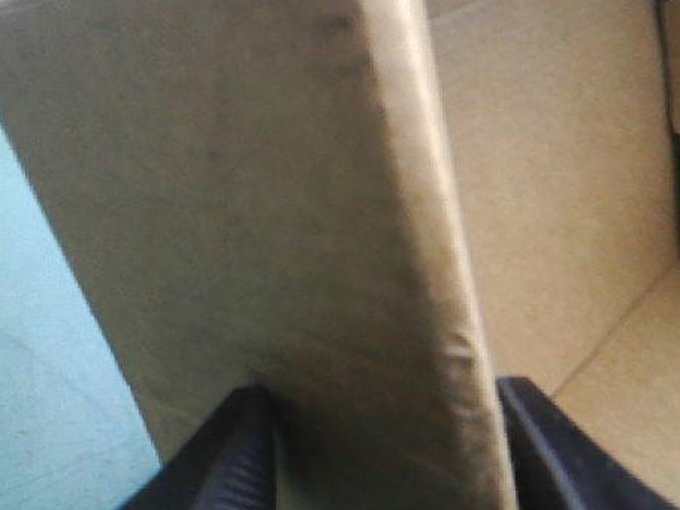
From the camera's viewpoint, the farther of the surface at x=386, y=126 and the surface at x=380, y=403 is the surface at x=380, y=403.
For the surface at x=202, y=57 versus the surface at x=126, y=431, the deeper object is the surface at x=126, y=431.
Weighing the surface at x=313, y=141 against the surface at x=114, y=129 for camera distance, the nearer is the surface at x=313, y=141.
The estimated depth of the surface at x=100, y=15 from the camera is 10.0 centimeters.
